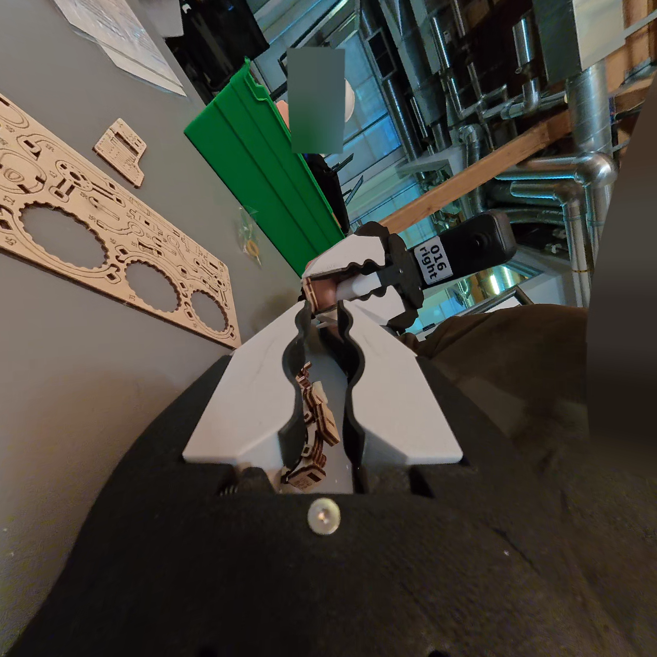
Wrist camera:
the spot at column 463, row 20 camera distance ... 127.0 inches
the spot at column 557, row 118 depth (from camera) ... 91.5 inches
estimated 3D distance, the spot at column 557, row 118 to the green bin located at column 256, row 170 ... 127.1 inches
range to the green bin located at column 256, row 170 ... 14.0 inches
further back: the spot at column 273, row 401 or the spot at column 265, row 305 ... the spot at column 265, row 305
